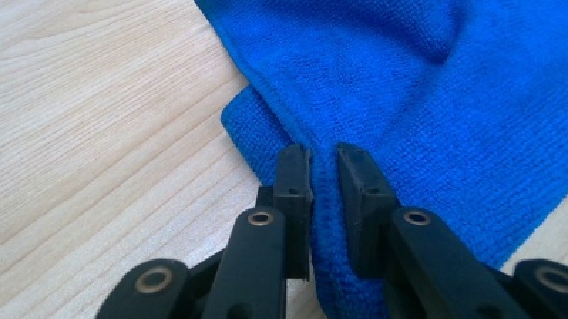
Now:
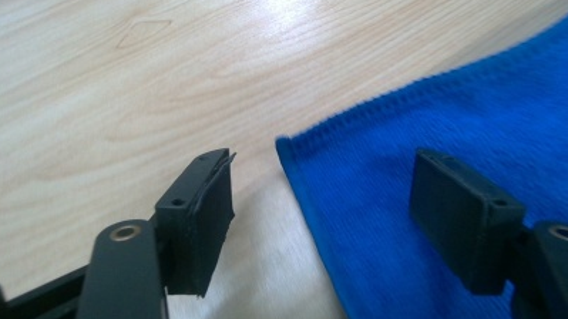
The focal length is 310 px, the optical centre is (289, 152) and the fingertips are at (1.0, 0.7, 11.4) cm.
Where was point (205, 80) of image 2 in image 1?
out of view
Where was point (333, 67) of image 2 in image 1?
out of view
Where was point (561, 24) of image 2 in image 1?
out of view
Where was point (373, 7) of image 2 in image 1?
out of view
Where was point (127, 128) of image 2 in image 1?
[95, 5]
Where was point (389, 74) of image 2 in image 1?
out of view
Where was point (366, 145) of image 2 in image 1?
out of view
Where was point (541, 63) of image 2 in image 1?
out of view
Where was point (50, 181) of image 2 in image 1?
[39, 39]
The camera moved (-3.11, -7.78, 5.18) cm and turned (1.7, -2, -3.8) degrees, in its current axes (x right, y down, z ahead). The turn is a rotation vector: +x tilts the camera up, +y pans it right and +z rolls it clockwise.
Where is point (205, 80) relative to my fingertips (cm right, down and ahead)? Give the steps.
Match in image 1: out of view, so can't triangulate
Estimated depth ≈ 14.5 cm
Right of the camera = (x − centre x) × depth ÷ focal length = (205 − 289) × 14.5 ÷ 310 = -3.9 cm
Down from the camera = (y − centre y) × depth ÷ focal length = (80 − 152) × 14.5 ÷ 310 = -3.4 cm
Offset = (right, down, depth) − fingertips = (-3.9, -3.4, 14.5) − (1.0, 0.7, 11.4) = (-4.9, -4.1, 3.1) cm
Between the fingers? no
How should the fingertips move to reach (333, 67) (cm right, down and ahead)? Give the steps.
Match in image 1: out of view, so can't triangulate
Estimated depth ≈ 14.5 cm
Right of the camera = (x − centre x) × depth ÷ focal length = (333 − 289) × 14.5 ÷ 310 = 2.1 cm
Down from the camera = (y − centre y) × depth ÷ focal length = (67 − 152) × 14.5 ÷ 310 = -4.0 cm
Offset = (right, down, depth) − fingertips = (2.1, -4.0, 14.5) − (1.0, 0.7, 11.4) = (1.1, -4.7, 3.1) cm
Between the fingers? no
